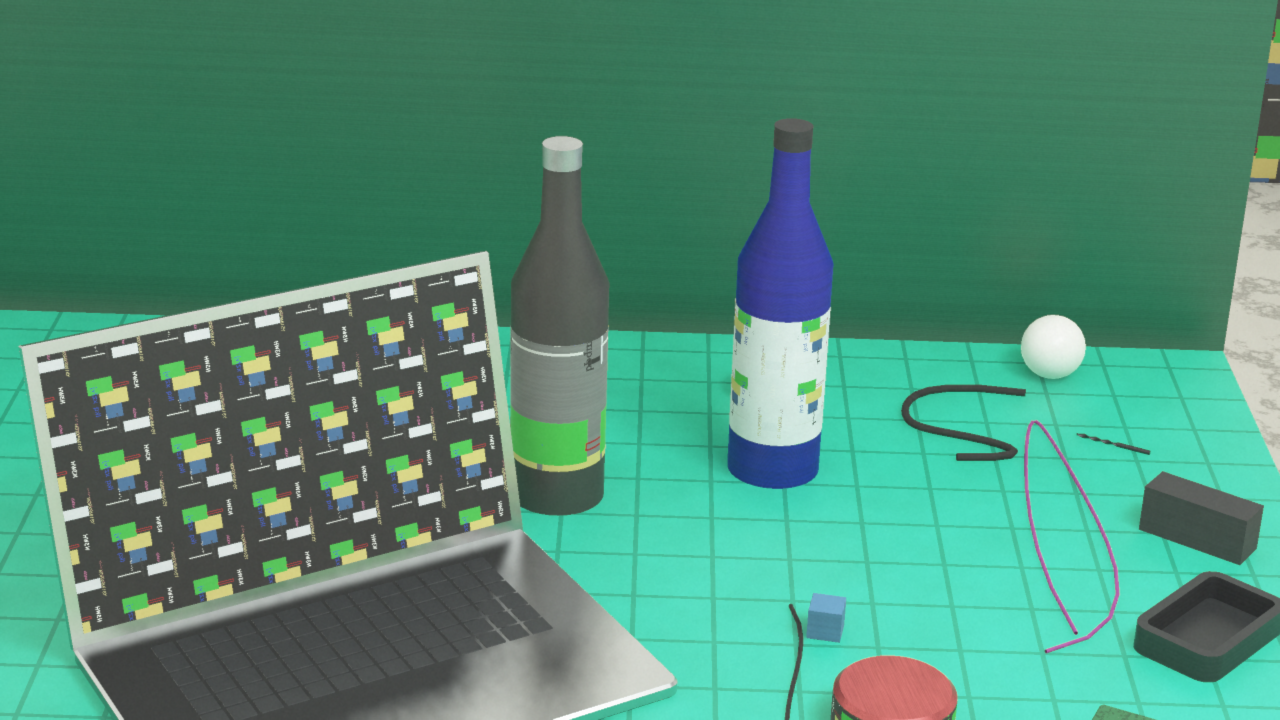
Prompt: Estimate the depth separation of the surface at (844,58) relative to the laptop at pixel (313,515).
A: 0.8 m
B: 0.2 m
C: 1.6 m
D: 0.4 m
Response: D

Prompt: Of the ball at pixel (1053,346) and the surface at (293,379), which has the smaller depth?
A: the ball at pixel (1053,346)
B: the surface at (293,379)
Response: B

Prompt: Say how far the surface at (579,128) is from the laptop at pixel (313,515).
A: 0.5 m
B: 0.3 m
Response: A

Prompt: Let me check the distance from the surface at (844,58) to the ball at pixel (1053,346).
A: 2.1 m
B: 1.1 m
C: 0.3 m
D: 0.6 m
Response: C

